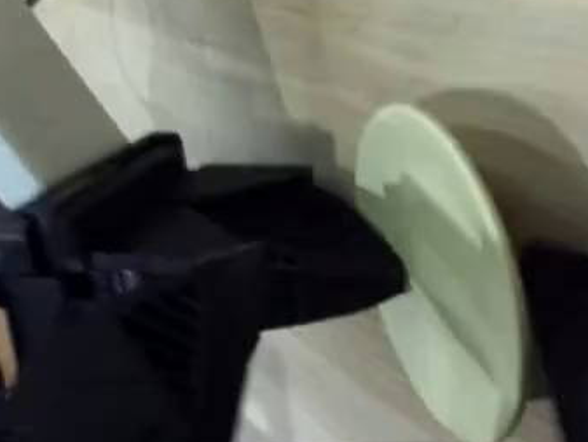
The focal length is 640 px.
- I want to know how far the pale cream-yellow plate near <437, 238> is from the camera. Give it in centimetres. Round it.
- 20 centimetres
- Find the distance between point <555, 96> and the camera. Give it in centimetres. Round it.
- 18 centimetres
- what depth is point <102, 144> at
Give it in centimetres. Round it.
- 27 centimetres
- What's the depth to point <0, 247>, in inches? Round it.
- 9 inches
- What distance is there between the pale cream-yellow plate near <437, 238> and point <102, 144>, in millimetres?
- 141 millimetres
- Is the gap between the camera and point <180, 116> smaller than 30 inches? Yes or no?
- yes
